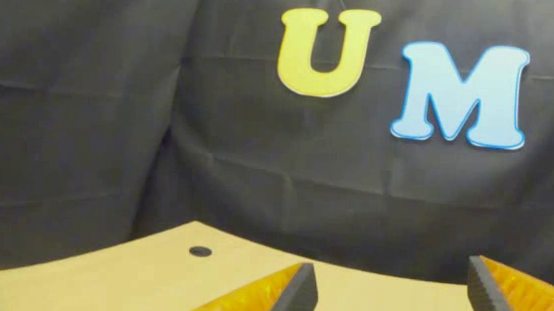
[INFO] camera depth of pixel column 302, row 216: 100.4 centimetres
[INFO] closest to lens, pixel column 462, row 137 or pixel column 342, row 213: pixel column 462, row 137
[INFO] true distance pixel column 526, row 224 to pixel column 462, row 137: 33.0 centimetres
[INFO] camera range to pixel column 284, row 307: 11.9 centimetres
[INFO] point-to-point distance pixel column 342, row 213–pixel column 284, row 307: 83.6 centimetres
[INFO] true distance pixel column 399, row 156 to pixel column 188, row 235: 69.7 centimetres
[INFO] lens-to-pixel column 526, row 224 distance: 62.7 centimetres
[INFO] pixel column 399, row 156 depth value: 83.2 centimetres
